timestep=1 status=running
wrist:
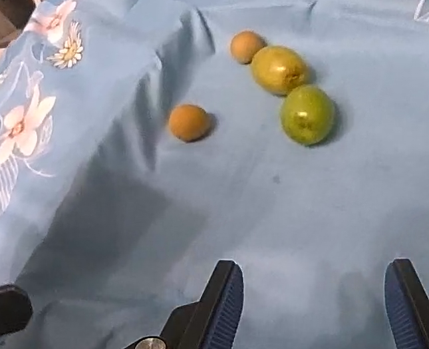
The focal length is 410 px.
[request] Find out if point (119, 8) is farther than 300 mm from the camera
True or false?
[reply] True.
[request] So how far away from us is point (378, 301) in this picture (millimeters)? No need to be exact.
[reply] 179 mm.
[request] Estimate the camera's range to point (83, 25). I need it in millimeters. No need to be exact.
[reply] 414 mm.
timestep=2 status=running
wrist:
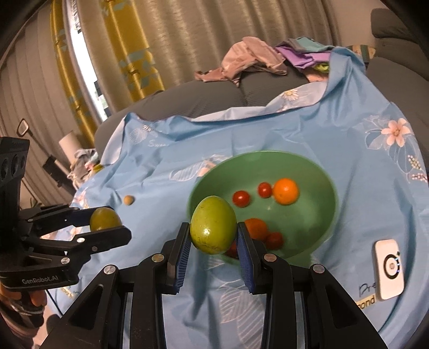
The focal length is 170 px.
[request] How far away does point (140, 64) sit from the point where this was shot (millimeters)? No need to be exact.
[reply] 781 mm.
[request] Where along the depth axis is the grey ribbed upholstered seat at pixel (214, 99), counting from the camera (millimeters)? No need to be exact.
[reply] 568 mm.
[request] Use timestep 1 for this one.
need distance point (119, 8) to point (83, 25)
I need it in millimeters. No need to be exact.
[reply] 54 mm.
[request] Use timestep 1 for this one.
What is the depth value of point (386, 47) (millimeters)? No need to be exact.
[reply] 274 mm.
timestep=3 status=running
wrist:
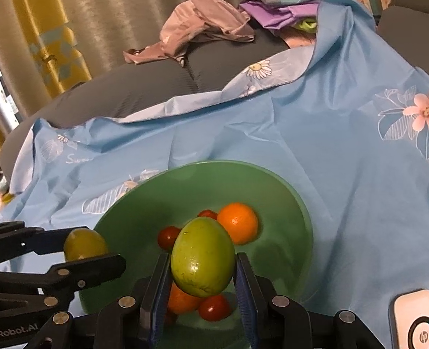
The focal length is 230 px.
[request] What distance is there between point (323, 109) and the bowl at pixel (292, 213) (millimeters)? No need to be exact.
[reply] 382 mm.
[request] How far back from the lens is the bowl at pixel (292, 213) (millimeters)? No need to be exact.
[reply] 179 mm.
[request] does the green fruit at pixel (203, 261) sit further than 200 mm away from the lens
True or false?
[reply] False.
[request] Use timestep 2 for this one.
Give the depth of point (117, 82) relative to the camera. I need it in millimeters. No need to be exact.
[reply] 829 mm.
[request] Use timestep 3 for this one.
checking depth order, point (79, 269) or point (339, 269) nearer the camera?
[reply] Point (79, 269).
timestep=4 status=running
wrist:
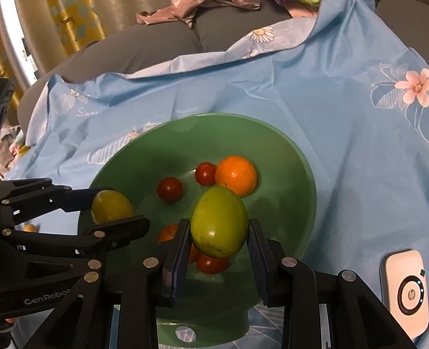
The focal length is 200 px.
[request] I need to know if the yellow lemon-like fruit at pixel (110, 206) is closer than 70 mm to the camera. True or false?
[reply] False.
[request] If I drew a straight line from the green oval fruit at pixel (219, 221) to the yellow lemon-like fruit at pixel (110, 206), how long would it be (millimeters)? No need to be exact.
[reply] 89 mm.
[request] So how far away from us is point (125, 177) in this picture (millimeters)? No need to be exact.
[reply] 218 mm.
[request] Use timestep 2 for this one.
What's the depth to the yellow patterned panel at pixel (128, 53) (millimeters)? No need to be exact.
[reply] 701 mm.
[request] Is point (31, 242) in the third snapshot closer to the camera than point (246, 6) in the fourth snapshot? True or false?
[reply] True.
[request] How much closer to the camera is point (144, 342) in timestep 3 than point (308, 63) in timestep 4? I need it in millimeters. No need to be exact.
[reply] 339 mm.
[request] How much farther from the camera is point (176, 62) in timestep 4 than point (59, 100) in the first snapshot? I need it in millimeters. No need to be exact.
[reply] 98 mm.
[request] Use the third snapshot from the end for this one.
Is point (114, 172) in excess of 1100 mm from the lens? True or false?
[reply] False.
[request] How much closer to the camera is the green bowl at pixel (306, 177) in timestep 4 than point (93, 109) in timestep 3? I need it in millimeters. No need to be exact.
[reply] 408 mm.
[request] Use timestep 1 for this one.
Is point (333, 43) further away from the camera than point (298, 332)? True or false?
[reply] True.
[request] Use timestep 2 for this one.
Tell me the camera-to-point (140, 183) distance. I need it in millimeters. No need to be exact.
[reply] 403 mm.
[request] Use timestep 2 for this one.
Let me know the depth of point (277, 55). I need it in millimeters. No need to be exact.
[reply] 414 mm.
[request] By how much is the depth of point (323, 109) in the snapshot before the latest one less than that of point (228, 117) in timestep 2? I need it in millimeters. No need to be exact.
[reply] 104 mm.
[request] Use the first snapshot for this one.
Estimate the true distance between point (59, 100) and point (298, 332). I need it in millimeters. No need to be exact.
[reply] 306 mm.
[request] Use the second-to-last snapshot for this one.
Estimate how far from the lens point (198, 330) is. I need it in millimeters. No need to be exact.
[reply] 169 mm.
